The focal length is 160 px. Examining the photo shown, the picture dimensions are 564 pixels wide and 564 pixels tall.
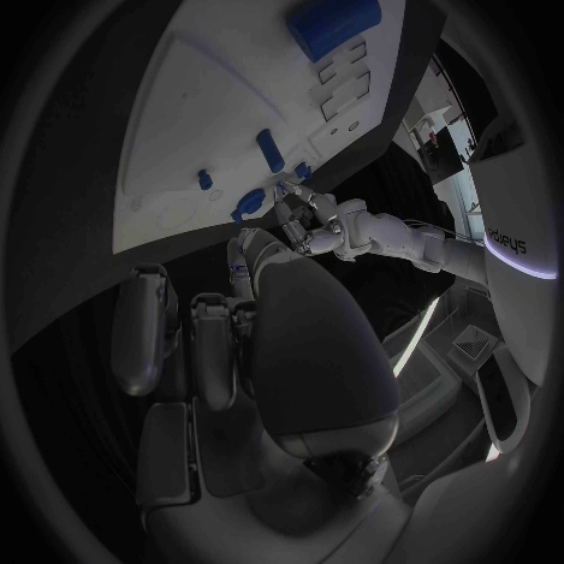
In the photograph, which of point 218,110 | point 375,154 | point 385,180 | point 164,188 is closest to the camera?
point 218,110

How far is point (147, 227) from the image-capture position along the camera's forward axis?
0.526 ft

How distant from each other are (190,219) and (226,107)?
0.550ft

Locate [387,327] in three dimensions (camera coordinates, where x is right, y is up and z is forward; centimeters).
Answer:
(88.7, -30.5, 117.6)

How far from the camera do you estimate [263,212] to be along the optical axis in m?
0.430

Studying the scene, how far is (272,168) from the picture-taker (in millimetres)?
147

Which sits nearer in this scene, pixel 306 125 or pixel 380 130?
pixel 306 125

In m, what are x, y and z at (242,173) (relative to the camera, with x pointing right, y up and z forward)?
(-0.052, 0.116, 0.194)

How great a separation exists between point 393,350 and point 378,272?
56.00 inches

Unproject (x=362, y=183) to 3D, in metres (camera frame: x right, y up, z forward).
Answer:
(0.631, 0.610, 1.087)

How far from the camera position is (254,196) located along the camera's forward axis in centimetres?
27.4

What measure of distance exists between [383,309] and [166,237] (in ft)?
4.593

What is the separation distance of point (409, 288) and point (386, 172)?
821 mm

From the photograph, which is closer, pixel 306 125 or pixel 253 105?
pixel 253 105

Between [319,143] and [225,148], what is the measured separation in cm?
18.1

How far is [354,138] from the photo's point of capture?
28.3cm

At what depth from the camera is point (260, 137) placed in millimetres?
140

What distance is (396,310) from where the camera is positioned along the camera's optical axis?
3.877 feet

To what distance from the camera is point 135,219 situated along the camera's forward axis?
13.1 centimetres

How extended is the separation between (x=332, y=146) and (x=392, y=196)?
123.8cm

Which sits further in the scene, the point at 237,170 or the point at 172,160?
the point at 237,170

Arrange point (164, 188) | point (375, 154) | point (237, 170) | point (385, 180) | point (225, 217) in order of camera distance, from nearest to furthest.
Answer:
point (164, 188), point (237, 170), point (225, 217), point (375, 154), point (385, 180)

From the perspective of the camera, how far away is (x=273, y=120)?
0.433ft
